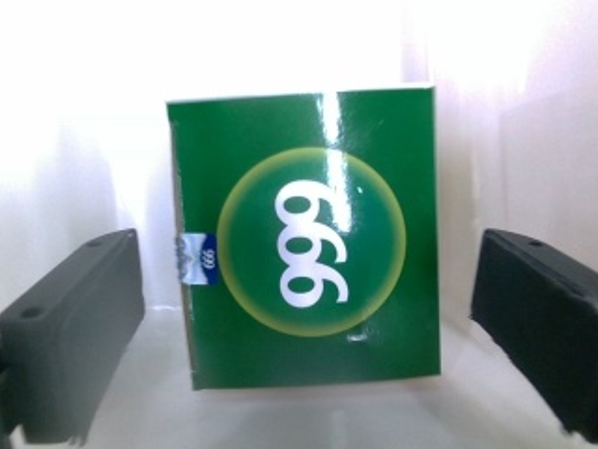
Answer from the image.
Give the depth of the spot at (355, 322) relative to the camera. No need to be exact. Don't use digits.

Twelve centimetres

Need to know the nearer one: the spot at (365, 197) or the spot at (354, 77).

The spot at (365, 197)

Along the viewing direction, how far away is the spot at (234, 158)? No need to be exact. Don't use digits.

Twelve centimetres

Give me the depth of the green box at (307, 232). No need to be exact. Don't use digits.

Twelve centimetres

Find the distance between the spot at (197, 116) and the camera. No need to be exact. Don't use digits.

Eleven centimetres

